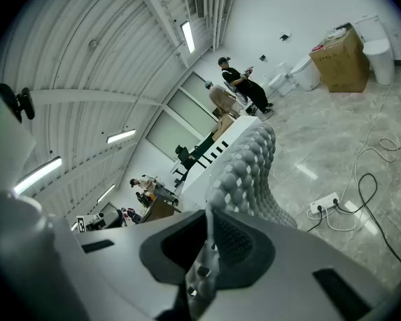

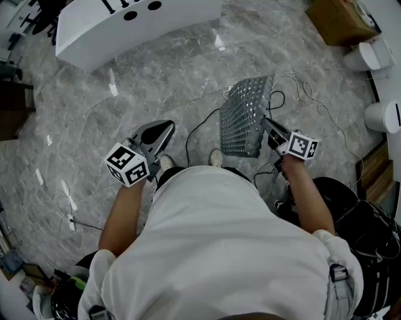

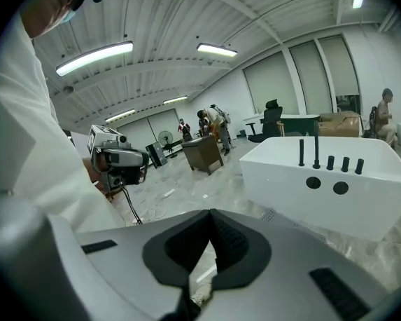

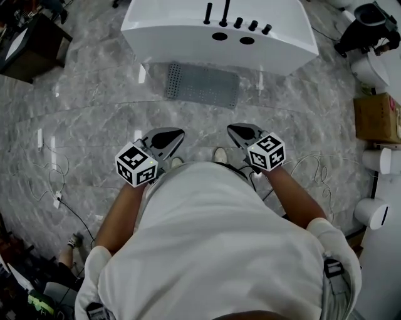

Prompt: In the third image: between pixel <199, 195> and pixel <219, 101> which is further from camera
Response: Pixel <219, 101>

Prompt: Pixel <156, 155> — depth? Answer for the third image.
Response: 445 cm

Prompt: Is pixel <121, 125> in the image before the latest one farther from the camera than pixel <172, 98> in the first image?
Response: Yes

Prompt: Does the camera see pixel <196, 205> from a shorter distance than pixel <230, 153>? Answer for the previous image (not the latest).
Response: Yes

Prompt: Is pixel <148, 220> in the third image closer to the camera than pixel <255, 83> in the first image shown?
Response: Yes

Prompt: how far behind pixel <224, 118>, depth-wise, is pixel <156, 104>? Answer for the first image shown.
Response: 83 cm

